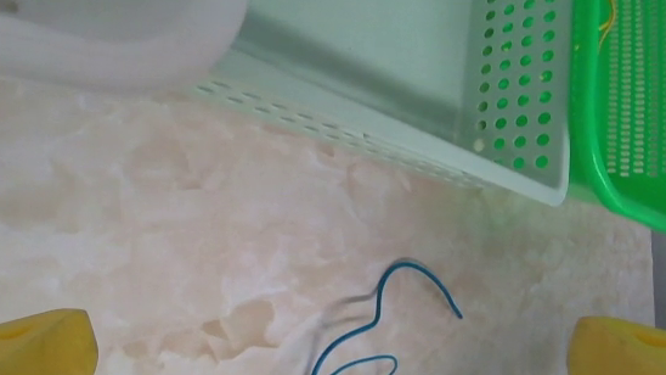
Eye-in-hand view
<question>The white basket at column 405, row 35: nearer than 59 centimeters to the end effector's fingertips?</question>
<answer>yes</answer>
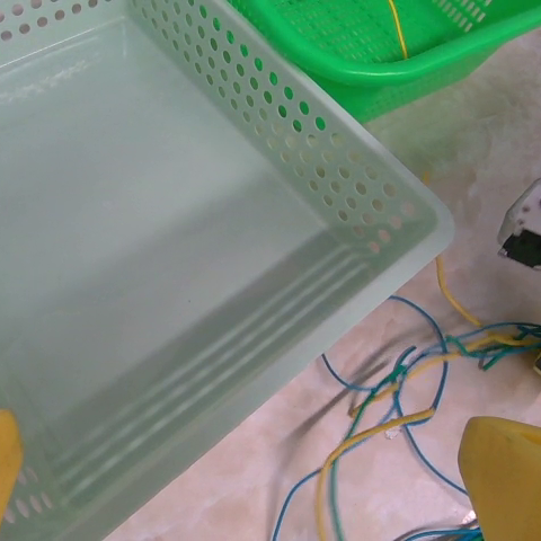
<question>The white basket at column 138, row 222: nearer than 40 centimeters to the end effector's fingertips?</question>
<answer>yes</answer>
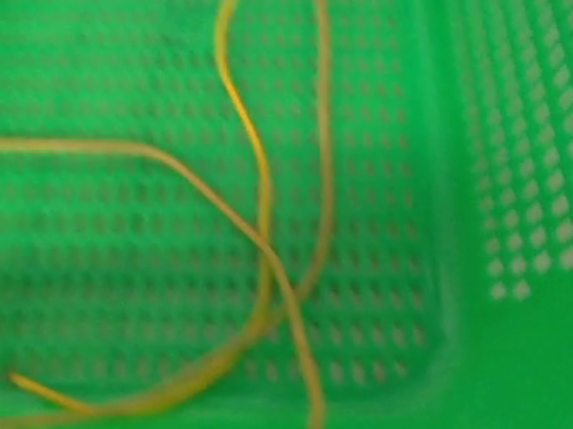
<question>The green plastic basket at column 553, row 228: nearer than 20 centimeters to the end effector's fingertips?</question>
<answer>yes</answer>
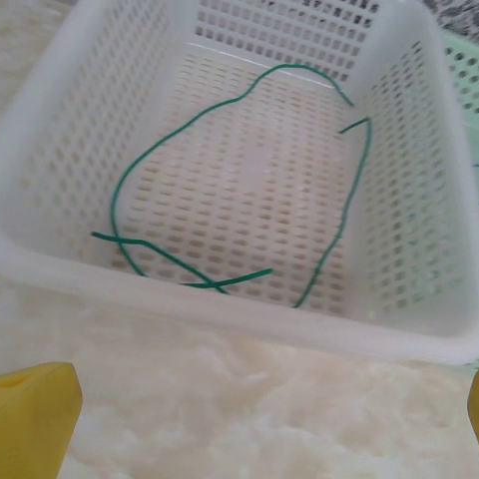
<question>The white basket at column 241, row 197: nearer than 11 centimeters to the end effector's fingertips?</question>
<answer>no</answer>
